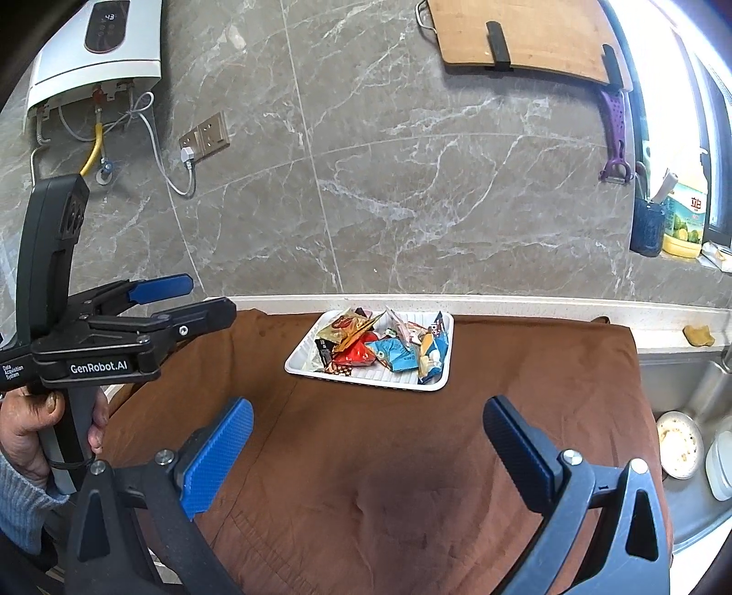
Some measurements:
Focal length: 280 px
Say whether point (281, 509) sits closer to the lens than point (290, 132) does.

Yep

How far off is point (192, 320) from whoever took this picture? Use a full sentence.

The range from the camera to point (192, 320) is 134 mm.

What's the distance to point (270, 175) from the camera position? Use a full sentence.

Point (270, 175) is at a depth of 492 mm.

Given 400 mm, is point (279, 509) nearer the camera than that?

Yep

From the camera's point of view, how much farther is point (272, 297) than point (223, 468)? Use a full sentence.

How much farther point (272, 297) is than point (223, 468) from the camera: 587 mm.

